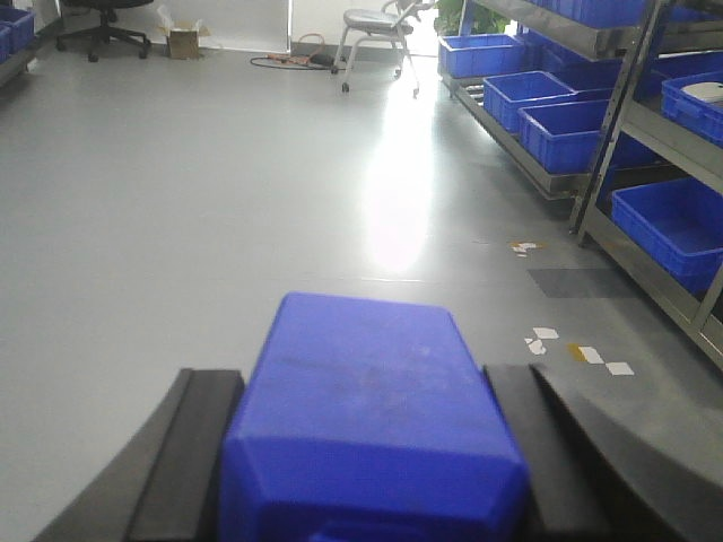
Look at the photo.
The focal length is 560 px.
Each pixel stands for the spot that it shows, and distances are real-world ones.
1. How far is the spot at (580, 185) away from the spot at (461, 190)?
52 centimetres.
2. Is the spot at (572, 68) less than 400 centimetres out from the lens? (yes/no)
Yes.
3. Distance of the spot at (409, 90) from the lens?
374 centimetres.
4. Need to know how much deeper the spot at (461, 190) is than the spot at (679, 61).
52 centimetres.
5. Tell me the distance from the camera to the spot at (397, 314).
11 centimetres.
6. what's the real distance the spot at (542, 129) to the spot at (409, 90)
173 centimetres.
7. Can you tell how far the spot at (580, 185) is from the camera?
215 centimetres.
